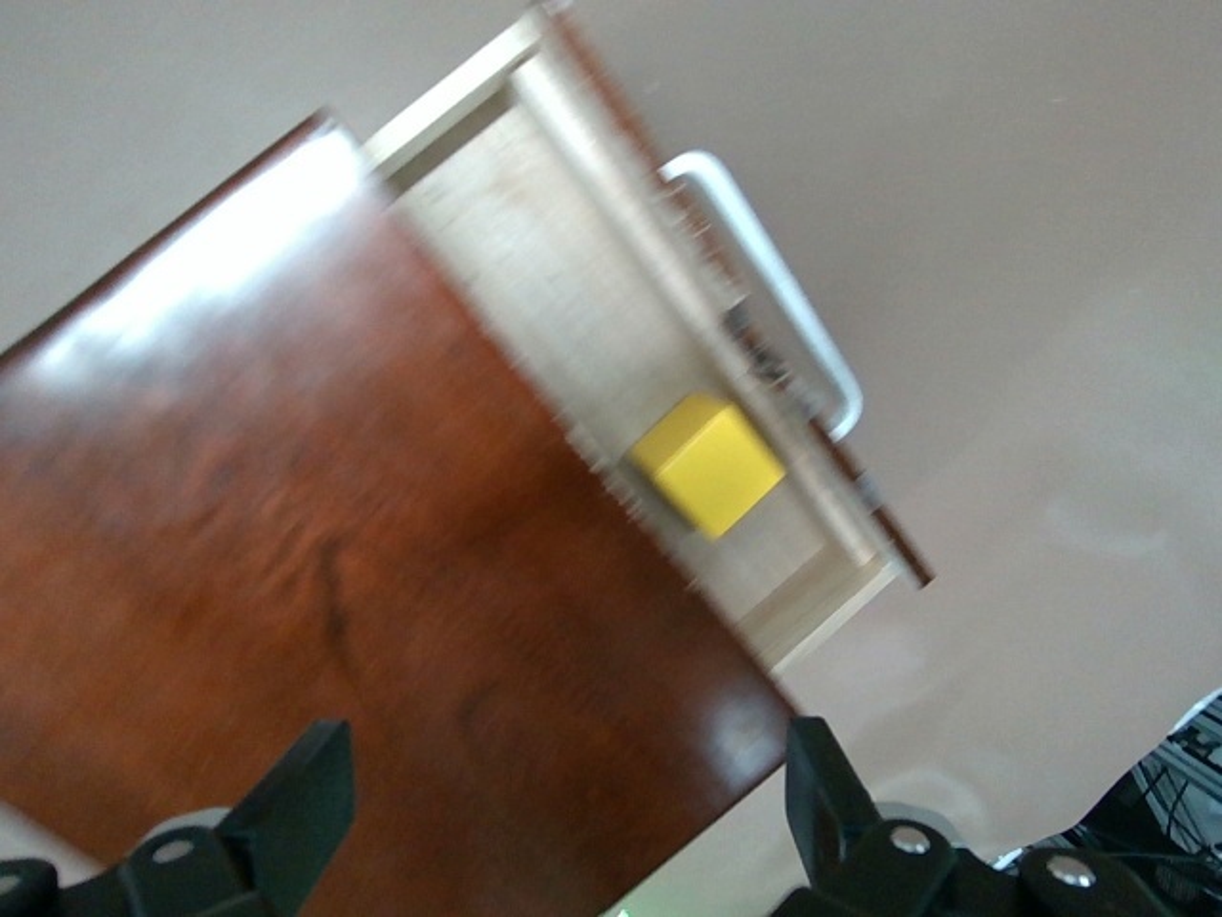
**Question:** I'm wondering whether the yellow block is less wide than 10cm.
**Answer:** Yes

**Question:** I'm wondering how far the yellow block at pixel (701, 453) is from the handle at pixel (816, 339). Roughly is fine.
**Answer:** ~9cm

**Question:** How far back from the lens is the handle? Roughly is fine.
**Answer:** ~39cm

